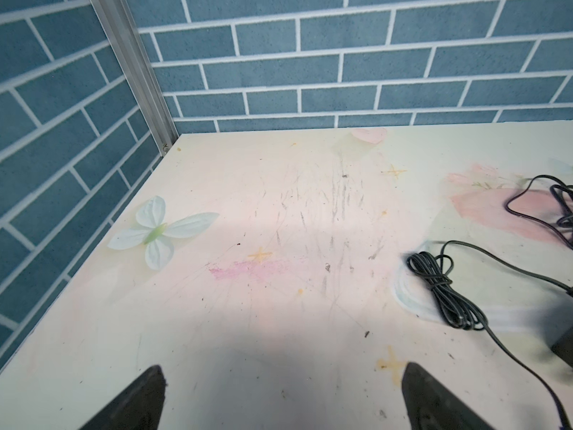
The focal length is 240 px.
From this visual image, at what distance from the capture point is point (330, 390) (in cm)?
15.1

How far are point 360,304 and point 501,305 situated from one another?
0.346 feet

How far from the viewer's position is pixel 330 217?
0.863 feet

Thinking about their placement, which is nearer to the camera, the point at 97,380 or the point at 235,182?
the point at 97,380

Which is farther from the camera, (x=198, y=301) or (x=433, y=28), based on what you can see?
(x=433, y=28)

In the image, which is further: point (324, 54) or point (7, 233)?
point (324, 54)

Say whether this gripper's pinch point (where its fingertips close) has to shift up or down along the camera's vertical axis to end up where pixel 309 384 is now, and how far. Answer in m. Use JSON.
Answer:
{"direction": "down", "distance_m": 0.048}

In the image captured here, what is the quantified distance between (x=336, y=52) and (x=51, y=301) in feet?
1.57

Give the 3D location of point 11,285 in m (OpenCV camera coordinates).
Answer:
(-0.277, 0.065, 0.230)

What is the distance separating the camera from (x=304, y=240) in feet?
0.80

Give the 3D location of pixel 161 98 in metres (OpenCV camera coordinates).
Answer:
(-0.219, -0.187, 0.431)

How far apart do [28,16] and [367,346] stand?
43.9cm

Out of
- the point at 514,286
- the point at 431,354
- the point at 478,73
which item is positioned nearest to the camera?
the point at 431,354

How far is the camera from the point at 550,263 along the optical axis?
0.21 metres

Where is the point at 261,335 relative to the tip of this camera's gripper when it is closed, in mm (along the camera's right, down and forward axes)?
(-16, 29, 89)

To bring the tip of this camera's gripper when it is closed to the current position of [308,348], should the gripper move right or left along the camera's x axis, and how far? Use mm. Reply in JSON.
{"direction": "right", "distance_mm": 19}

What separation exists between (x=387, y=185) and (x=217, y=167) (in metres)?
0.23

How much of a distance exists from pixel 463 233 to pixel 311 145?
22.2 centimetres

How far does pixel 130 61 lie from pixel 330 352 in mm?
463

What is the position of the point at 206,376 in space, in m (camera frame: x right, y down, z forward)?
(-0.057, 0.107, 0.162)

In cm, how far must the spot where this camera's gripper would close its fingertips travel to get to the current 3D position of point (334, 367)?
9.0

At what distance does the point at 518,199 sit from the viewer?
26.2 centimetres

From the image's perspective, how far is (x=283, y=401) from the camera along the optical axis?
148mm

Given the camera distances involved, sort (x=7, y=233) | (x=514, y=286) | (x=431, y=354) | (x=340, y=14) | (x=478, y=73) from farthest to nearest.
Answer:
(x=478, y=73) > (x=340, y=14) > (x=7, y=233) > (x=514, y=286) > (x=431, y=354)

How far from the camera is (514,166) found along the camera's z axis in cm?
30.2

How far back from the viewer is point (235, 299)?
0.20m

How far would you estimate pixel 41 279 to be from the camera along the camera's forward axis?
0.26 m
